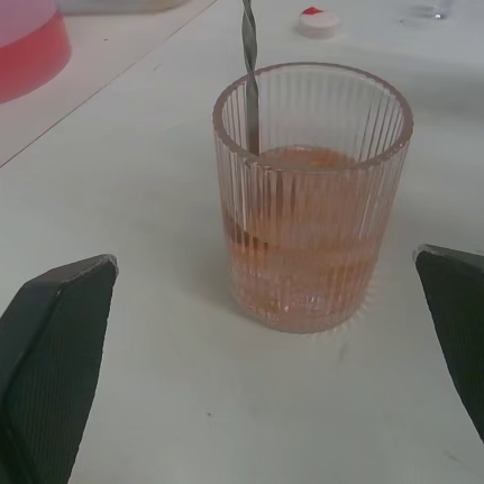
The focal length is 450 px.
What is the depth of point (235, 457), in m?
0.164
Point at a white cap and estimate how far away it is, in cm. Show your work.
Location: (318, 23)
Opposite edges: (299, 22), (339, 22)
Apparent size = 339 - 299 = 40 px
Actual size ≈ 3.6 cm
Distance = focal length × actual size / apparent size = 450 × 3.6 / 40 = 40.5 cm
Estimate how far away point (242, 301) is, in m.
0.208
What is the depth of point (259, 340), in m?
0.199
